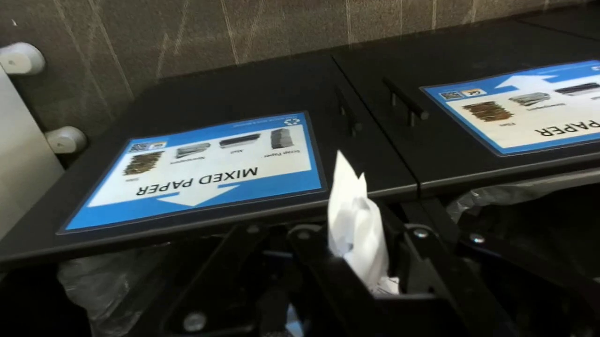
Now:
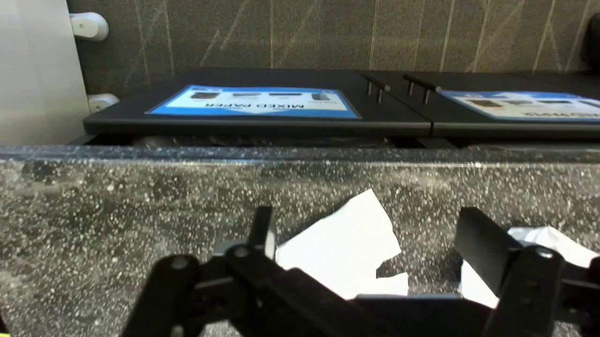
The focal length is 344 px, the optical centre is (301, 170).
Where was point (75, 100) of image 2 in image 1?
[31, 146]
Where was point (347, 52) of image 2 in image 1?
[320, 29]
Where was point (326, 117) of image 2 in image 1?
[281, 197]
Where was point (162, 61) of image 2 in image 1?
[114, 80]
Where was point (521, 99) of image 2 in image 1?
[535, 92]
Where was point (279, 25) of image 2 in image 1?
[234, 13]
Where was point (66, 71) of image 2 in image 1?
[9, 118]
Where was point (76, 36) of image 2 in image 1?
[10, 75]
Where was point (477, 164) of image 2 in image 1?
out of view
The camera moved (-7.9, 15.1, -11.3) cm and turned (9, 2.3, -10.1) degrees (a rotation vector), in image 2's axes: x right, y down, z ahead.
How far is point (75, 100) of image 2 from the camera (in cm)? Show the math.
In image 1: (31, 146)
Lens distortion: small
Corrected for the turn = (31, 146) rotated by (-9, -2.3, 10.1) degrees = (15, 151)
Disparity in x = 15 - 75 = -60 px
Pixels from centre = 15 - 301 = -286 px
Depth = (focal length · move right - pixels from centre · move ahead) / disparity = (344 · (-7.9) - (-286) · (-11.3)) / (-60) = (-2717.6 - 3231.8) / (-60) = -5949.4 / (-60) = 99.2 cm
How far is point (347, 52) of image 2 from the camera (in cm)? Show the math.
In image 1: (320, 29)
Lens distortion: small
Corrected for the turn = (320, 29) rotated by (-9, -2.3, 10.1) degrees = (324, 93)
Disparity in y = 93 - 52 = 41 px
Pixels from centre = 93 - 170 = -77 px
Depth = (focal length · move down - pixels from centre · move ahead) / disparity = (344 · 15.1 - (-77) · (-11.3)) / 41 = (5194.4 - 870.1) / 41 = 4324.3 / 41 = 105.5 cm
